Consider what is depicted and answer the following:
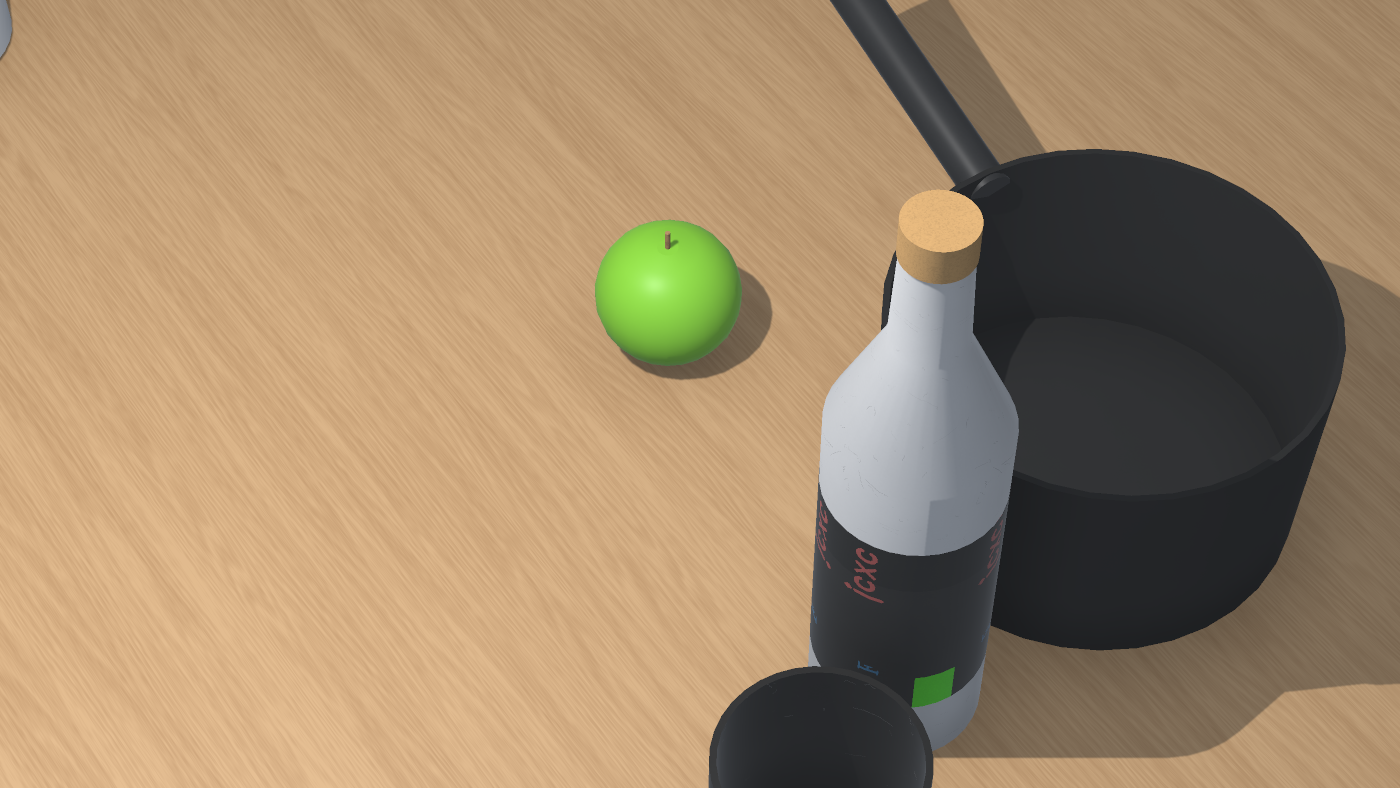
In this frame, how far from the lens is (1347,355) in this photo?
1.32 m

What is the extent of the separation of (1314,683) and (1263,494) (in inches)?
4.12

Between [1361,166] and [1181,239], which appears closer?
[1181,239]

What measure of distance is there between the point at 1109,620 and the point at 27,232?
57.3 centimetres

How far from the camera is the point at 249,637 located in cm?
121.5

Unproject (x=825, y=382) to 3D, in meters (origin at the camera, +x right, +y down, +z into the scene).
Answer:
(0.060, -0.005, 1.307)

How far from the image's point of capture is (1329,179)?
54.72 inches

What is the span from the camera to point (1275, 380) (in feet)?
4.16

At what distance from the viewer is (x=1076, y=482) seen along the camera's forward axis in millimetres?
1264

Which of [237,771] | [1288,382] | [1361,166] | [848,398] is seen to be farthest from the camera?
[1361,166]

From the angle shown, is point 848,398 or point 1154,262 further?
point 1154,262

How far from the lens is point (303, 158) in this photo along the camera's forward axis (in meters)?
1.40

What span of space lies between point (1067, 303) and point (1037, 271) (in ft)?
0.10

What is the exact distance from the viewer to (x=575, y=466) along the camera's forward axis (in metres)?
1.27

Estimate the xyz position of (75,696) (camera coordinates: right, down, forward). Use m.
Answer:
(-0.274, 0.132, 1.196)

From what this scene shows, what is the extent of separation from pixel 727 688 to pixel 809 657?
0.04 metres

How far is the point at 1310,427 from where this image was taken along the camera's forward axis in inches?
45.02
